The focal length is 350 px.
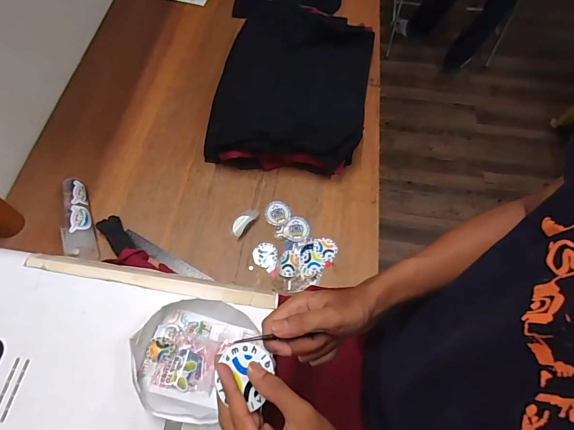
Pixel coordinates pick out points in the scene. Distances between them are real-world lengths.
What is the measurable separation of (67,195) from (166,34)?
0.595 m

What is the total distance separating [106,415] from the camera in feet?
1.597

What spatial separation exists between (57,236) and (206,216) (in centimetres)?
35.0

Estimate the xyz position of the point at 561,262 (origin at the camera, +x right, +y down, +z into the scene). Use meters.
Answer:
(0.220, 0.038, 0.285)

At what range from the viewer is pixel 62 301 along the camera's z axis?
0.549 m

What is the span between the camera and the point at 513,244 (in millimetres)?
354

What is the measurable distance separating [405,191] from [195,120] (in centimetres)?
120.2

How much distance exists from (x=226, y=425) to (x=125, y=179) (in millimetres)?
705

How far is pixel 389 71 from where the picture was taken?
80.94 inches

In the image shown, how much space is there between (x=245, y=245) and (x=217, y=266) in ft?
0.255

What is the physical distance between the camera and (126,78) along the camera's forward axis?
3.282 feet

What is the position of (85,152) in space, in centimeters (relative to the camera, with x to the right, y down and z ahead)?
(-51.6, -15.9, 87.5)

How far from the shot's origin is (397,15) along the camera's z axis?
218.9 cm

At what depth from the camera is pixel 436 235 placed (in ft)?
5.507

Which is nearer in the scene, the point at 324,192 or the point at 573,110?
the point at 324,192

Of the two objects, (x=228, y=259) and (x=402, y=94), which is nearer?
(x=228, y=259)

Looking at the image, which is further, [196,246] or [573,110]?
[573,110]

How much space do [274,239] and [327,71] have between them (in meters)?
0.556

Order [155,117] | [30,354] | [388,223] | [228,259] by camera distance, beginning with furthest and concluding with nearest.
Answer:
[388,223] → [155,117] → [228,259] → [30,354]

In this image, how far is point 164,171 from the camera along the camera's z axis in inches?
33.92

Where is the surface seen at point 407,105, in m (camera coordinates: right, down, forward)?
(0.685, -0.626, 2.003)

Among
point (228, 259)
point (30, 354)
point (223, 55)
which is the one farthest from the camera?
point (223, 55)

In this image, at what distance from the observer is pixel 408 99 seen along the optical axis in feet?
6.683
